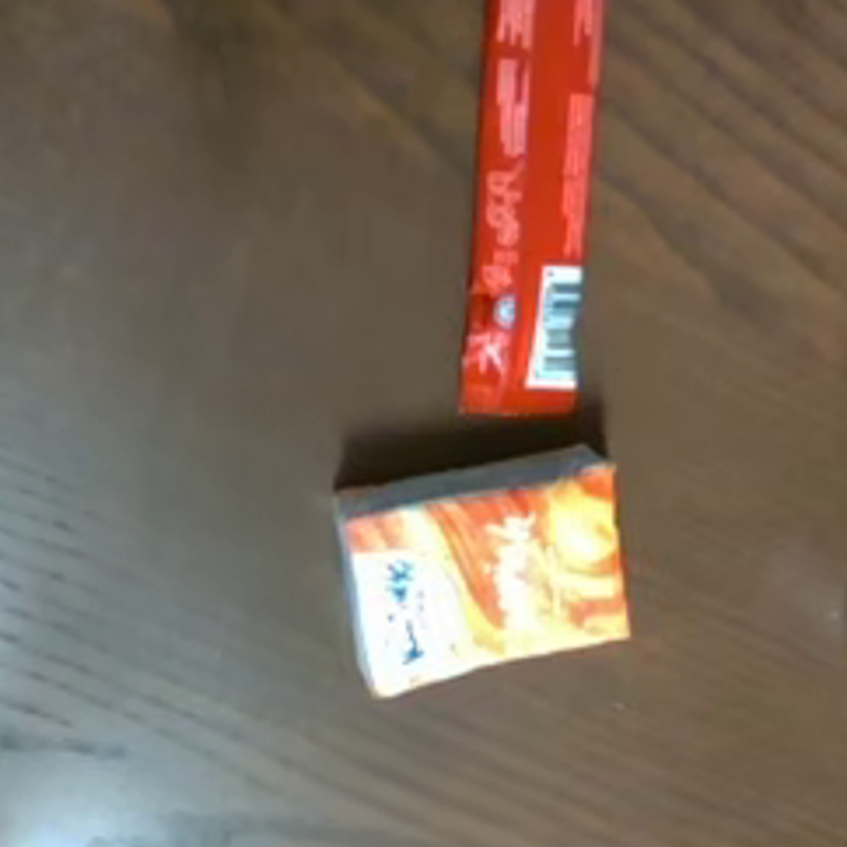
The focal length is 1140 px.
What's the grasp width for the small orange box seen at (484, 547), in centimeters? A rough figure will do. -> Best guess: 5 cm.
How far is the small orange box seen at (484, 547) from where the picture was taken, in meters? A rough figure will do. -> It's about 0.29 m away.
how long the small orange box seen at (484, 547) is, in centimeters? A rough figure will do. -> 7 cm or so.
